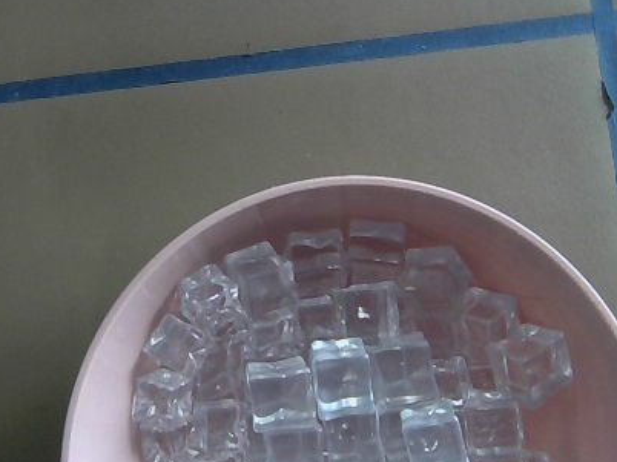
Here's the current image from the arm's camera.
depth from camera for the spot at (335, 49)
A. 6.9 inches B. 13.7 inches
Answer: B
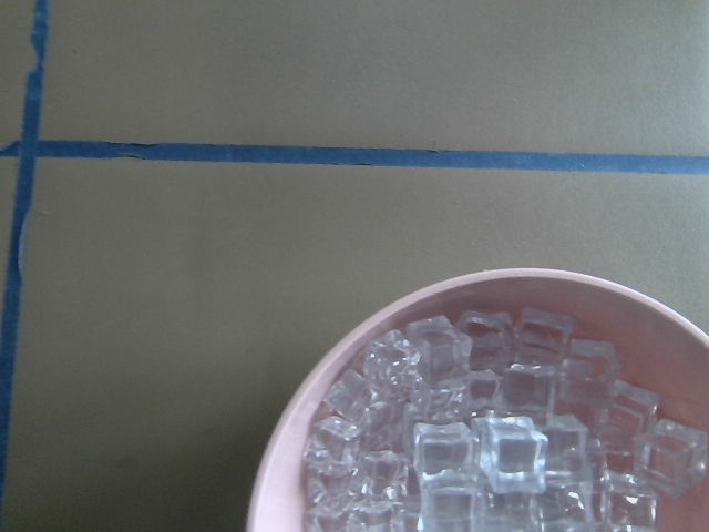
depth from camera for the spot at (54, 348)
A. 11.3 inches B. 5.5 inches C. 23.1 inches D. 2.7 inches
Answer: A
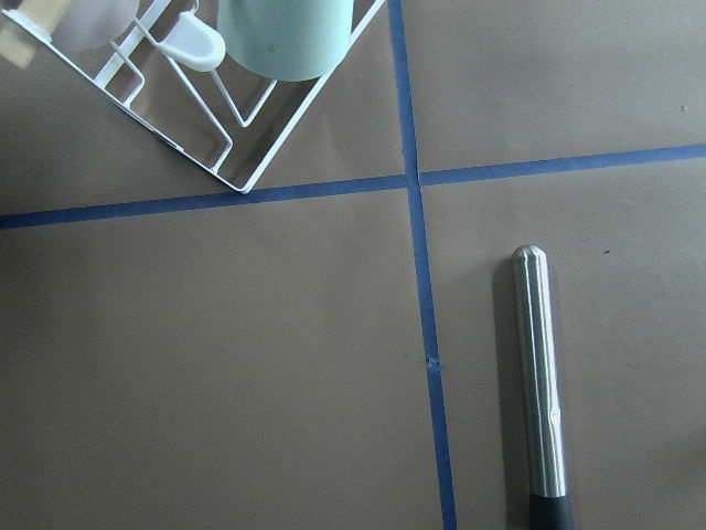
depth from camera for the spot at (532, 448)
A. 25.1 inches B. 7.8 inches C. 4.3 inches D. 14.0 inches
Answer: D
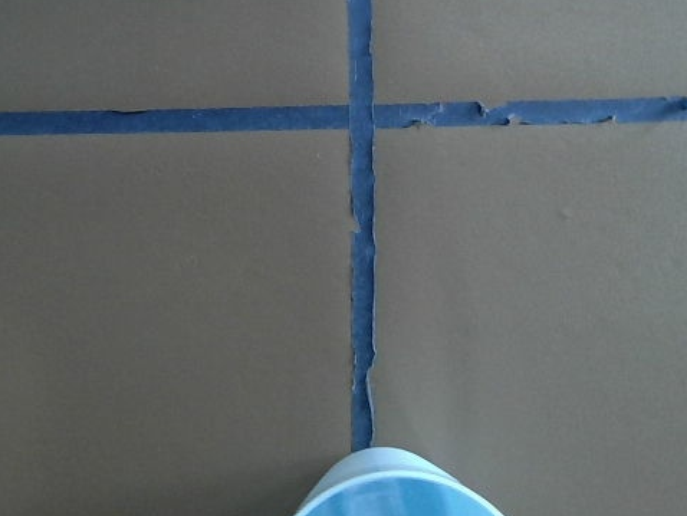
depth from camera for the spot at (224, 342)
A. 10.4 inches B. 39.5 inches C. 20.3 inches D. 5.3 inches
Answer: A
